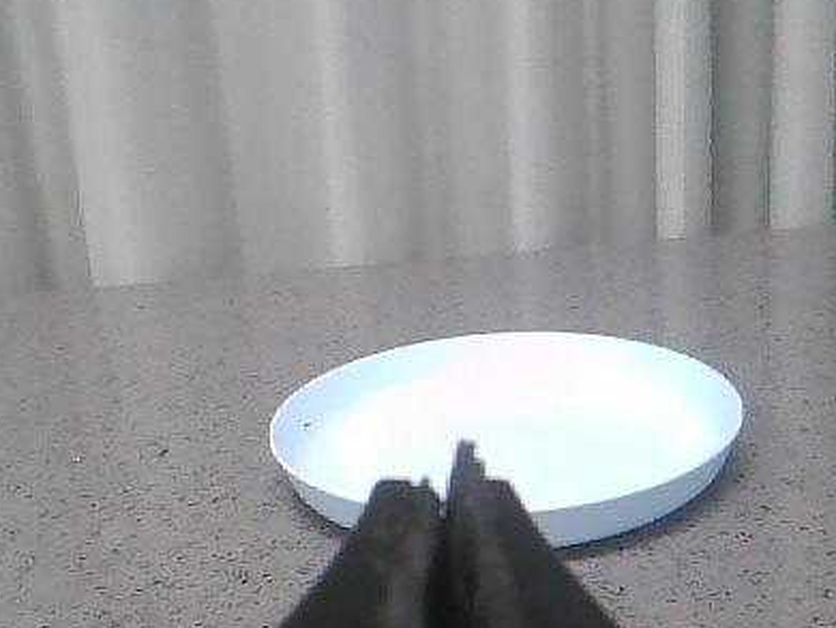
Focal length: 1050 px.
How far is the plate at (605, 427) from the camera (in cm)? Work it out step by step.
Actual size ≈ 18.0 cm
Edge pixels: (278, 412), (726, 453)
Size in pixels = √((726 - 278)² + (453 - 412)²) = 450 px
Distance from the camera = focal length × actual size / size in pixels = 1050 × 18.0 / 450 = 42.0 cm
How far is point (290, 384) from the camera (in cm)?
52.5
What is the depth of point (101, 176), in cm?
72.8
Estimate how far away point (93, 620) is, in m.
0.33
